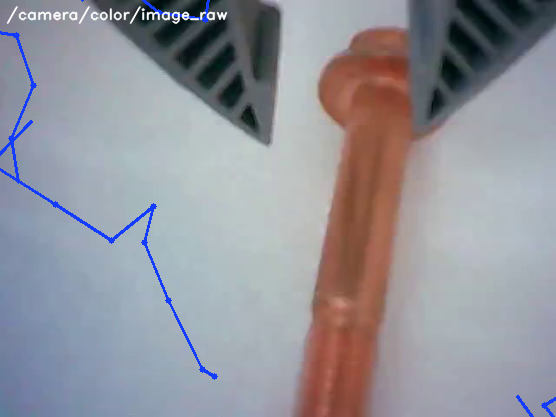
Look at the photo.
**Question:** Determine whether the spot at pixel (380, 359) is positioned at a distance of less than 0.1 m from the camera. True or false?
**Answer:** False.

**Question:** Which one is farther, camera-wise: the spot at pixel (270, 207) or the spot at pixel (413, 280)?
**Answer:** spot at pixel (413, 280)

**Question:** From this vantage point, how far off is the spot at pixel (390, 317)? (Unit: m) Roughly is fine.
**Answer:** 0.18

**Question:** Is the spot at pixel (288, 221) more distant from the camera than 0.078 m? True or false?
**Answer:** True.

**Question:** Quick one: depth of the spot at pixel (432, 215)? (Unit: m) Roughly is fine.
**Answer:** 0.16

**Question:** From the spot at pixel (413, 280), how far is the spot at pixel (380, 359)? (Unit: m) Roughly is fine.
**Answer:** 0.05

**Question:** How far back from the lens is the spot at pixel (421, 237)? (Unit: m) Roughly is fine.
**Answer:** 0.16

